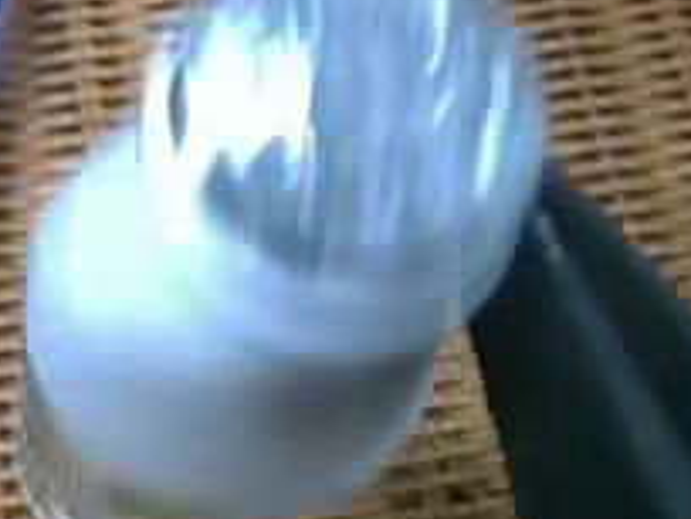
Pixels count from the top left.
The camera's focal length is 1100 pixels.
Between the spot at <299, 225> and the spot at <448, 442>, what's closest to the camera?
The spot at <299, 225>
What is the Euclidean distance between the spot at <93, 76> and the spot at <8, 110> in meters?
0.021 metres
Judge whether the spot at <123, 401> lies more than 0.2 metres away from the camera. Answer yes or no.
No
